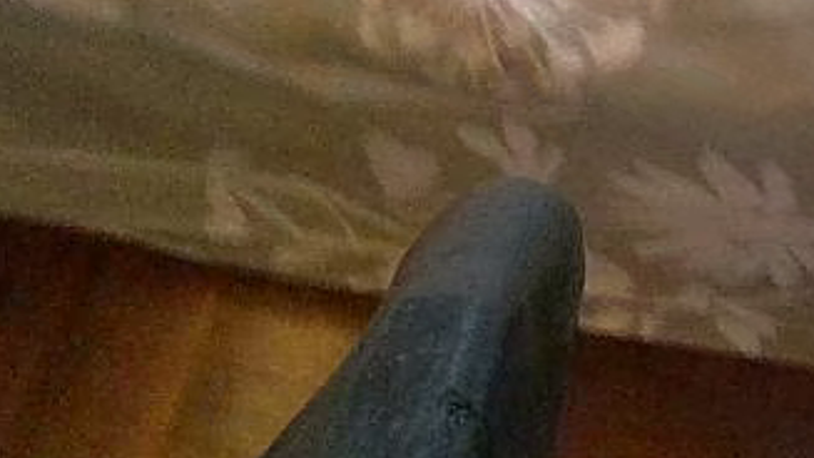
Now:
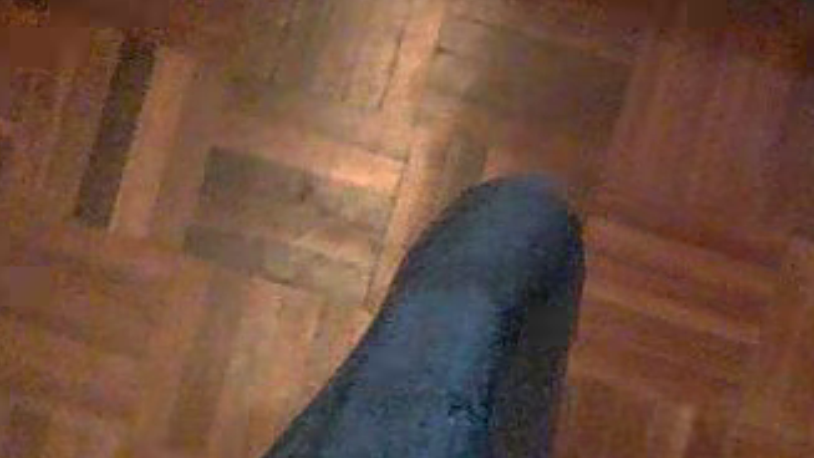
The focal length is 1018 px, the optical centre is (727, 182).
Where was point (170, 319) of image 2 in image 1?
out of view
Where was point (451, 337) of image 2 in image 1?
on the gripper
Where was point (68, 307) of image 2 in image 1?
out of view
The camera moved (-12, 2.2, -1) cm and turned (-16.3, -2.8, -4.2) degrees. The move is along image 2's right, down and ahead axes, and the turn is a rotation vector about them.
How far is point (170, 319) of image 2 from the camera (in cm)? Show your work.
Same point in image 1: out of view, so can't triangulate
Depth by eye ≈ 68.9 cm
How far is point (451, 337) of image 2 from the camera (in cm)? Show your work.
Same point in image 1: it moves with the camera, so can't triangulate
Depth by eye ≈ 7.0 cm
